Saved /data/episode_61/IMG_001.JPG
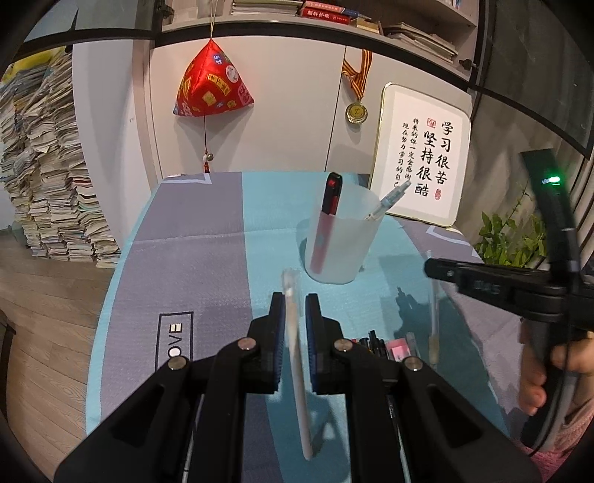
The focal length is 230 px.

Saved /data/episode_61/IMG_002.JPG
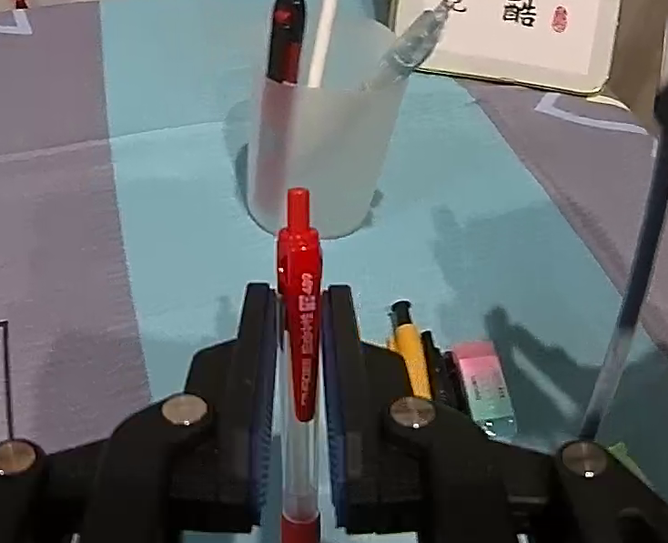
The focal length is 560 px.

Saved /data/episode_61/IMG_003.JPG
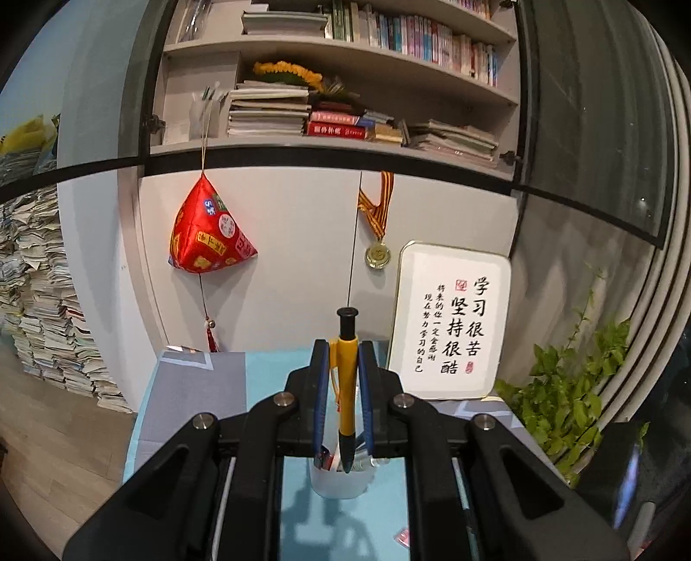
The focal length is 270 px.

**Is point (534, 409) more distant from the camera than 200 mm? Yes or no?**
yes

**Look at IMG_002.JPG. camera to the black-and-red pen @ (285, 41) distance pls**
around 192 mm

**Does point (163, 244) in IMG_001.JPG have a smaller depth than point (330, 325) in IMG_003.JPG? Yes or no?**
yes

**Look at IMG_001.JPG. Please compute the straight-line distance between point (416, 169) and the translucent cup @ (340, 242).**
around 248 mm

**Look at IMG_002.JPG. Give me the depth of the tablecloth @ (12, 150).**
around 284 mm

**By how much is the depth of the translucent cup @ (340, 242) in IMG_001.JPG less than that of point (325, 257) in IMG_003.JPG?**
405 mm

